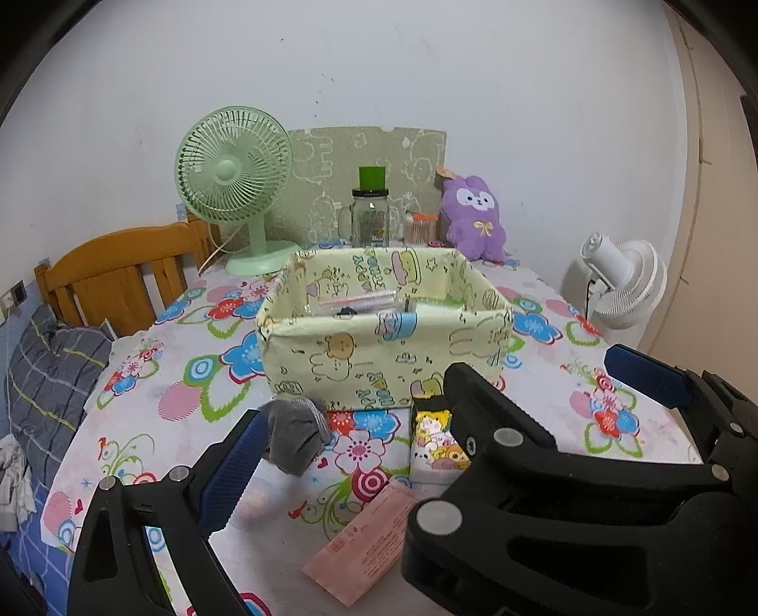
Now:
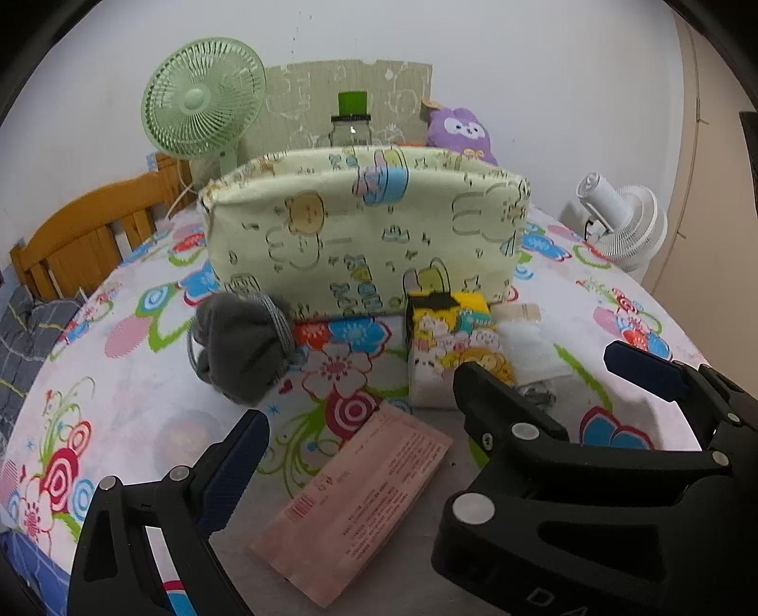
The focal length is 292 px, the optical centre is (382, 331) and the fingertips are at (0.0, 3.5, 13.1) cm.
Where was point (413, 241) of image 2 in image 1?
[419, 362]
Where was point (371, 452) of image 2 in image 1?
[382, 512]
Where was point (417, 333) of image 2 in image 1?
[418, 431]
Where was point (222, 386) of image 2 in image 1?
[278, 464]
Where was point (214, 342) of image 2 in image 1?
[277, 437]
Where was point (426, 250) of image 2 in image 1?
[429, 367]
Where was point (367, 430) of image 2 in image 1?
[380, 497]
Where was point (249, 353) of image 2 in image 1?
[299, 443]
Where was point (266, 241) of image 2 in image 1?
[309, 362]
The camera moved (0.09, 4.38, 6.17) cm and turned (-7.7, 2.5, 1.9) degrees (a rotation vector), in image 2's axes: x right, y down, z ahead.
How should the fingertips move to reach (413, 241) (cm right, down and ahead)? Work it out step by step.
In image 1: (419, 362)
Lens distortion: small
Corrected for the turn = (419, 362) rotated by (7.7, -2.5, -1.9) degrees = (406, 322)
Shift in y = 322 − 241 = 81 px
Pixels from centre = 322 − 331 = -9 px
Depth = (focal length × move down − pixels from centre × move ahead) ÷ shift = (292 × 4.38 − (-9) × 6.17) ÷ 81 = (1278.96 − (-55.53)) ÷ 81 = 1334.49 ÷ 81 = 16.5 cm
Right of the camera ≈ 1.8 cm
Down from the camera ≈ -5.3 cm
Offset = (right, down, depth) − fingertips = (1.8, -5.3, 16.5) − (0.0, 3.5, 13.1) = (1.8, -8.8, 3.4) cm
Between the fingers? no
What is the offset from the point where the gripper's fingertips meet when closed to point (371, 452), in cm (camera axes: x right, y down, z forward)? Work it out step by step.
In image 1: (382, 512)
Lens distortion: too large to triangulate
Estimated depth ≈ 11.5 cm
Right of the camera ≈ -0.5 cm
Down from the camera ≈ 5.1 cm
Offset = (right, down, depth) − fingertips = (-0.5, 5.1, 11.5) − (0.0, 3.5, 13.1) = (-0.5, 1.6, -1.6) cm
Between the fingers? maybe
